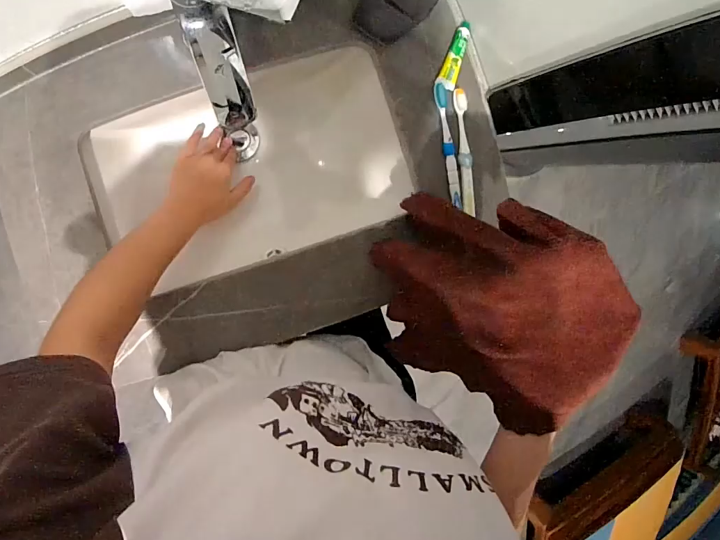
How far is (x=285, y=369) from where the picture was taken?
413mm

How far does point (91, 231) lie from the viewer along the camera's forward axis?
0.40 metres

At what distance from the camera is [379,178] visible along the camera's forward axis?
0.53 m

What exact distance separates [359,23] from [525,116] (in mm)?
233

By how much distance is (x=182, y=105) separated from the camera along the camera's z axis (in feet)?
1.57

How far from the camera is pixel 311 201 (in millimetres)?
538

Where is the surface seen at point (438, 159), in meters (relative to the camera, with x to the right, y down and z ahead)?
(0.094, -0.125, 0.481)

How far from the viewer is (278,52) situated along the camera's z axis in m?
0.42

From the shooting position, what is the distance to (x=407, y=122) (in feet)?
1.53

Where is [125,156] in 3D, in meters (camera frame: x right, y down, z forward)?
(-0.289, -0.140, 0.460)

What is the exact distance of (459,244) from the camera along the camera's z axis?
1.147 ft

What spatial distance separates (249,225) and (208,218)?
0.292 feet

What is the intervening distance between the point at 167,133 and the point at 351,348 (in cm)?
35.0

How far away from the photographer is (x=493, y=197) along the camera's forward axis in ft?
1.69

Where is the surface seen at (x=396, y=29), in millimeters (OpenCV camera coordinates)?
(53, -274, 439)
